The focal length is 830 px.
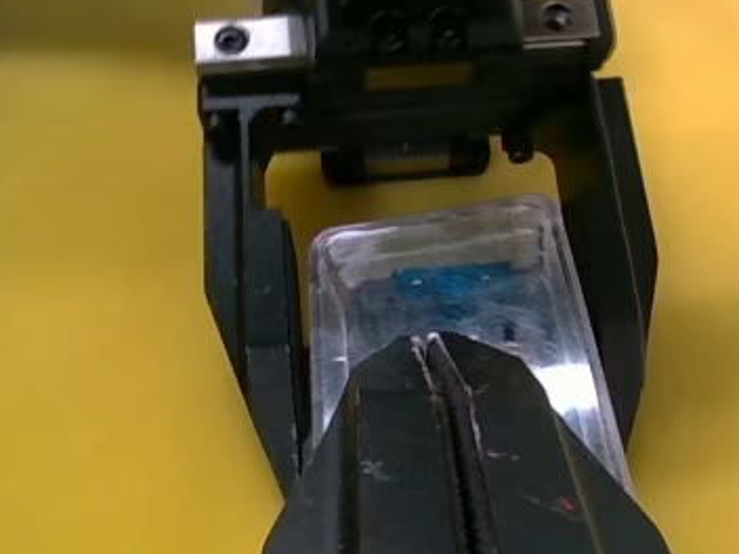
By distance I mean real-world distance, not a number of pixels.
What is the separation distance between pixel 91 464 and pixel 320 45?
80 millimetres

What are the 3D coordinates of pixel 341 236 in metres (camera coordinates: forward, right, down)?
(0.123, -0.004, -0.006)

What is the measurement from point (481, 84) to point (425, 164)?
0.032 meters

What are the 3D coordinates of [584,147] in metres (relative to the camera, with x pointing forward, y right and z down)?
(0.149, 0.039, -0.023)

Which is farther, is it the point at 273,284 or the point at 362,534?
the point at 273,284

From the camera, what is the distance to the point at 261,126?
5.88 inches

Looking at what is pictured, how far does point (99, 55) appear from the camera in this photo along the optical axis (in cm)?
20.7

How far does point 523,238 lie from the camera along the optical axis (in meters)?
0.122

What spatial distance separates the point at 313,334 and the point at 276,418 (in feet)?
0.054

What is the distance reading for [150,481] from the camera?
13.8 cm

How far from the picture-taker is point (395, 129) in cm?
15.6

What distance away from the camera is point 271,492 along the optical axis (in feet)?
0.443

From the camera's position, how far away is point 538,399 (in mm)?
76

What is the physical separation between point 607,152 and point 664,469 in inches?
2.15

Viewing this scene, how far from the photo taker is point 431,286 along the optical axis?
0.120m

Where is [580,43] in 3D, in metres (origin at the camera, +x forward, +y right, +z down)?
(0.141, 0.036, -0.040)

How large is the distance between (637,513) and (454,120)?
0.102 m

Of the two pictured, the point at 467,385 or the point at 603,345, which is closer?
the point at 467,385

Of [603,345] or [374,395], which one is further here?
[603,345]

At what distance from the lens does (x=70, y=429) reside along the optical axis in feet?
0.473

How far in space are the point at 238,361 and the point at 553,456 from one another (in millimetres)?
74
